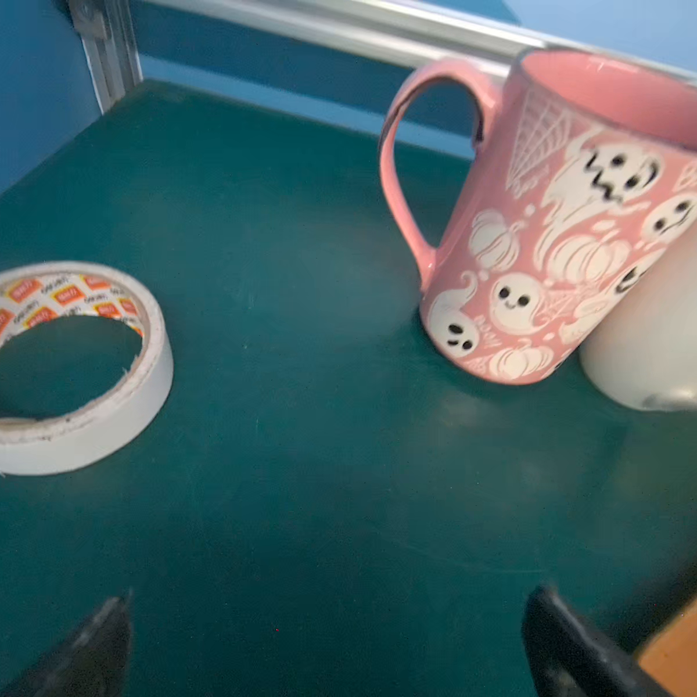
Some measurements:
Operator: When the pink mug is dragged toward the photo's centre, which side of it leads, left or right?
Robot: Left.
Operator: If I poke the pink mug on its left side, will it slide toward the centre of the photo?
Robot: No.
